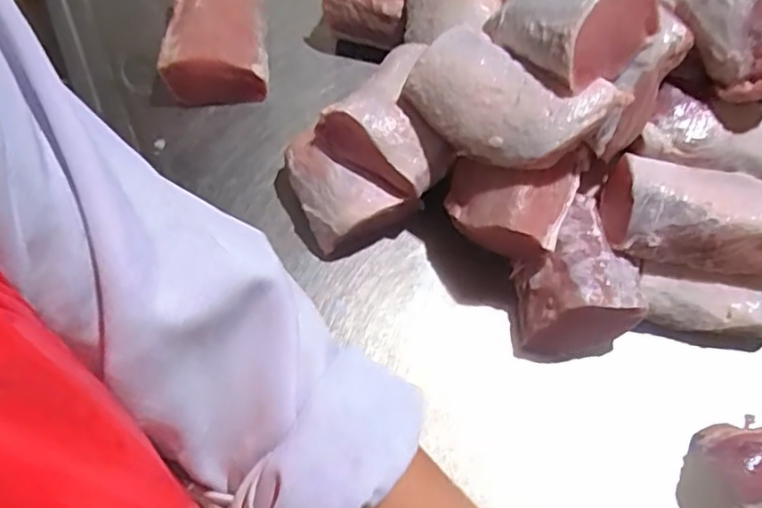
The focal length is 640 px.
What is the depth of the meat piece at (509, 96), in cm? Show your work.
Edge pixels: (415, 62), (595, 132)
Actual size ≈ 19.4 cm
Apparent size = √((595 − 415)² + (132 − 62)²) = 193 px
Distance = focal length × actual size / apparent size = 640 × 19.4 / 193 = 64.3 cm
